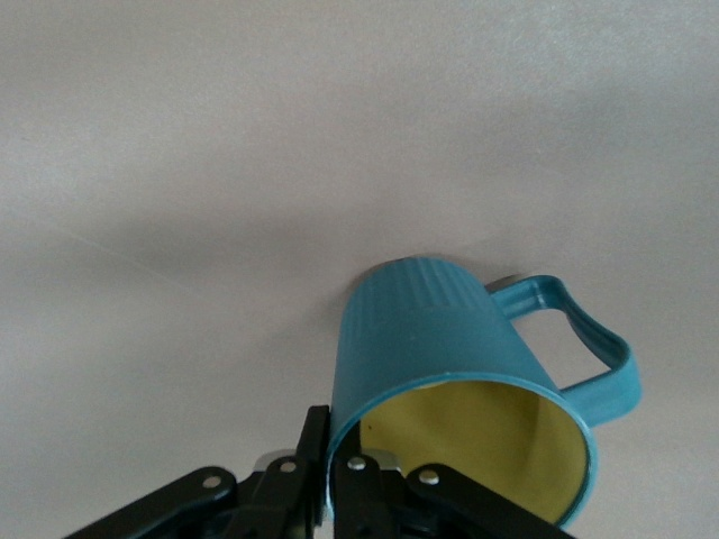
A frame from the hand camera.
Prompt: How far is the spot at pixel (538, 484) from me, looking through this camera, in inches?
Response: approximately 6.3 in

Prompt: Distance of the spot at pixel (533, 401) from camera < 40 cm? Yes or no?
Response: yes

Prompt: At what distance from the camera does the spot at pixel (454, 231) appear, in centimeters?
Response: approximately 20.6 cm

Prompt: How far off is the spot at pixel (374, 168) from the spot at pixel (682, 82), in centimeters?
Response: approximately 13.5 cm

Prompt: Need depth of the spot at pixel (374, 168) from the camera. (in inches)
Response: approximately 7.9 in

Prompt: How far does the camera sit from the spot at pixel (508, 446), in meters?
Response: approximately 0.181 m

